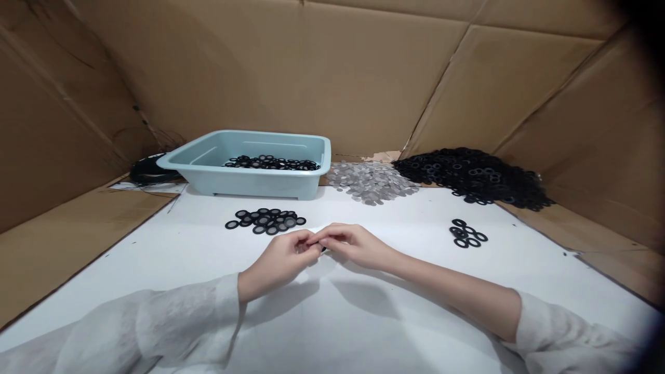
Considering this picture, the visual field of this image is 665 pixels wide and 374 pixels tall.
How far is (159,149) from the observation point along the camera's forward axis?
48.7 cm

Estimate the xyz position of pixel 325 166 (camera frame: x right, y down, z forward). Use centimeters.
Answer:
(0.0, -4.9, 33.6)

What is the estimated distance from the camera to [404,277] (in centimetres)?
19.5

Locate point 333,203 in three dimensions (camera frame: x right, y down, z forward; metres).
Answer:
(0.019, 0.060, 0.395)

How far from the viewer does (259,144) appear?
0.493m

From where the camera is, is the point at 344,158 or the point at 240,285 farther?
the point at 344,158

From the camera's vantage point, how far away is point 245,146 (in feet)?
1.607

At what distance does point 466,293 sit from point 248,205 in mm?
385

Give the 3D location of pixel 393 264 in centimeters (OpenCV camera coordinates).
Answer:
(8.0, 12.5, 19.6)

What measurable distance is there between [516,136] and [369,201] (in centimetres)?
59.3

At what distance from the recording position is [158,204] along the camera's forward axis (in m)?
0.347

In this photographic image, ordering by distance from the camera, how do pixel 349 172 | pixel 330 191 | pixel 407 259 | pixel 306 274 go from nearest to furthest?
1. pixel 407 259
2. pixel 306 274
3. pixel 330 191
4. pixel 349 172

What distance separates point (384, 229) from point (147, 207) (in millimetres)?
481

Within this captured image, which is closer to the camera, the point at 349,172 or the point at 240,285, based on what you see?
the point at 240,285

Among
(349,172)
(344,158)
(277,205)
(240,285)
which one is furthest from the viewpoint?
(344,158)

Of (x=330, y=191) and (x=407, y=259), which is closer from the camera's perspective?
(x=407, y=259)

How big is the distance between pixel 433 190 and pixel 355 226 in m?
0.369

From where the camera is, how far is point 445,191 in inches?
18.84

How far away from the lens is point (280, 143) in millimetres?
501

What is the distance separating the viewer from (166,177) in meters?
0.385

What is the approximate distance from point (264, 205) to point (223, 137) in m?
0.282

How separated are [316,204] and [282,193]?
8.5 cm

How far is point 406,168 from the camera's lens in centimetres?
53.6
